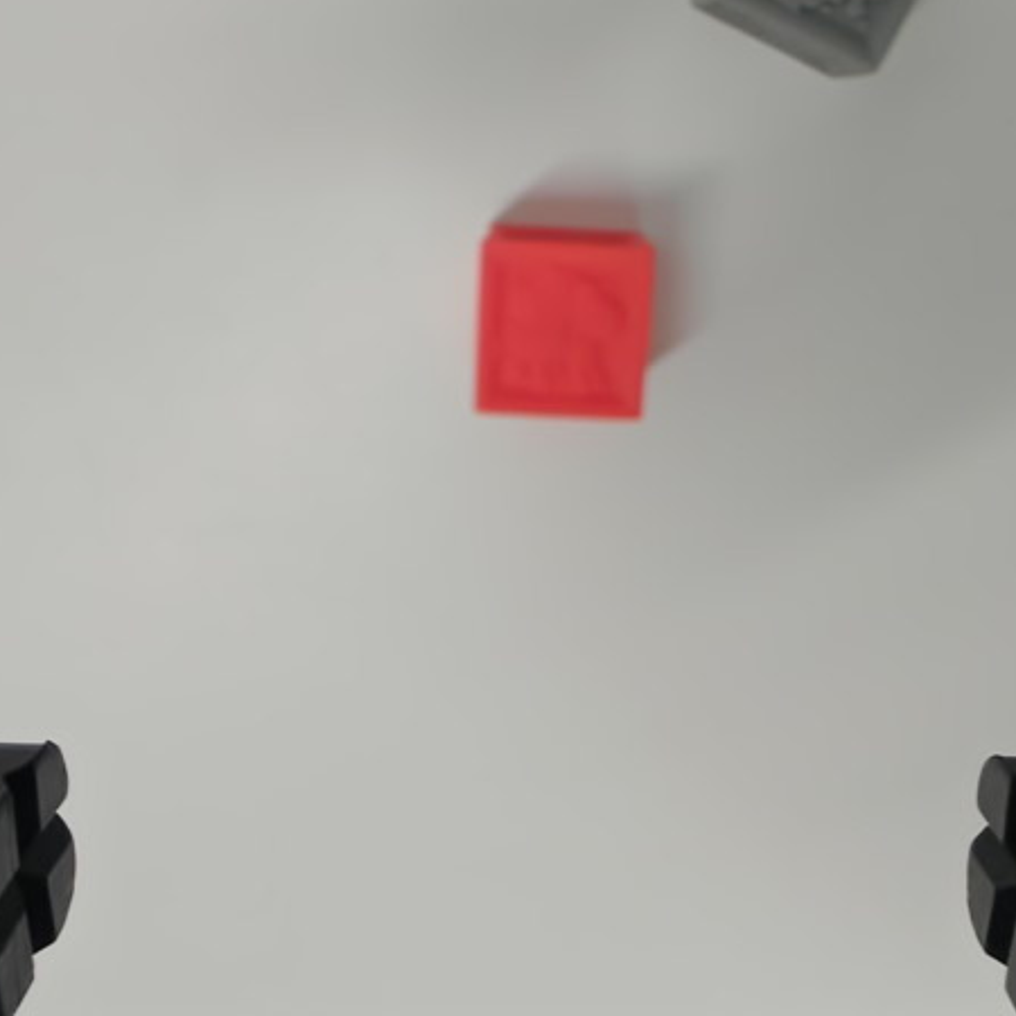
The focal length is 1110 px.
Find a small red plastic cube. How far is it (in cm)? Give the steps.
Location: (563, 292)
Edge pixels: (482, 318), (651, 327)
Span in pixels = sqrt((651 - 482)^2 + (327 - 318)^2) = 169 px
True span ≈ 5.4 cm
Distance = focal length * true span / span in pixels = 1110 * 5.4 / 169 = 35.5 cm
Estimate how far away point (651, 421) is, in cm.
41.2
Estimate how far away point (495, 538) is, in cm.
42.5
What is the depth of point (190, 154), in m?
0.386
